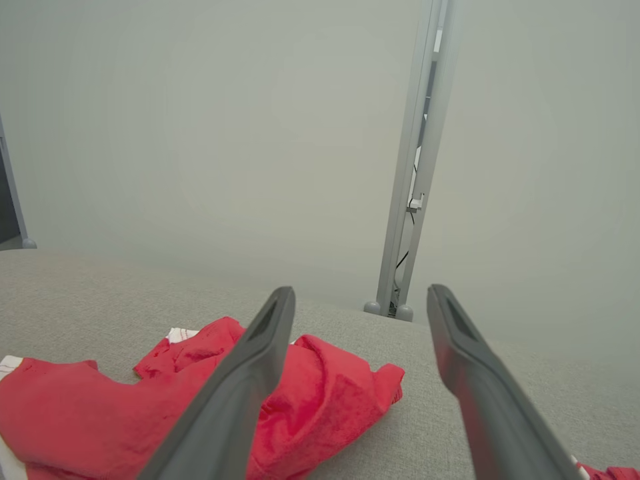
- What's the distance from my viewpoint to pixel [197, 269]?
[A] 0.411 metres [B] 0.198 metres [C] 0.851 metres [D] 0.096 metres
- C
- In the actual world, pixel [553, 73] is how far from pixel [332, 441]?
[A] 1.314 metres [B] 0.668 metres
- B
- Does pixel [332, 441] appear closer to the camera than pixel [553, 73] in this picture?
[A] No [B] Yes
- B
